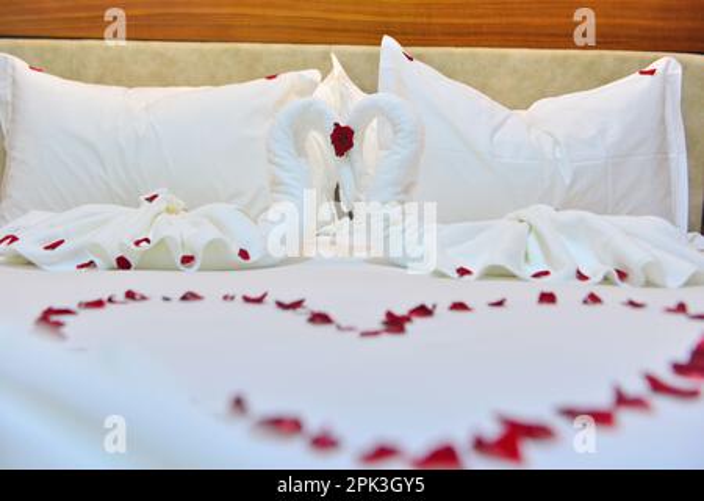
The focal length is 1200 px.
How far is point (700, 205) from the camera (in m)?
2.978
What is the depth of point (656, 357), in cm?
140.4
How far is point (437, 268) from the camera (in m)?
1.974
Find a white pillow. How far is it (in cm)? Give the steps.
Location: (548, 146)
Endpoints: (382, 130), (686, 158)
Apparent size = sqrt((686 - 382)^2 + (158 - 130)^2) = 305 px
Actual size: about 68.0 cm
Distance = focal length * actual size / apparent size = 1200 * 68.0 / 305 = 267.5 cm
